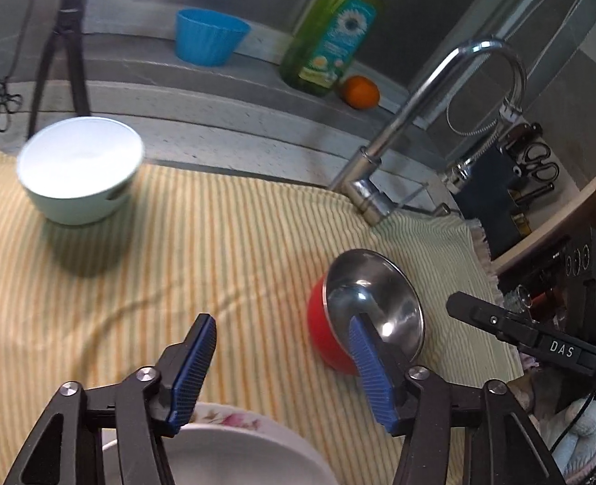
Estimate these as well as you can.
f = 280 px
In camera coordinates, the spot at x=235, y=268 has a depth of 22.4 cm.
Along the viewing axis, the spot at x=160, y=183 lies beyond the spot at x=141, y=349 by 8.2 cm.
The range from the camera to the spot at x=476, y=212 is 50.5 cm.
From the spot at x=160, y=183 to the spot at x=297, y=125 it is 24.5 cm.
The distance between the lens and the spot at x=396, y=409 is 6.6 cm.
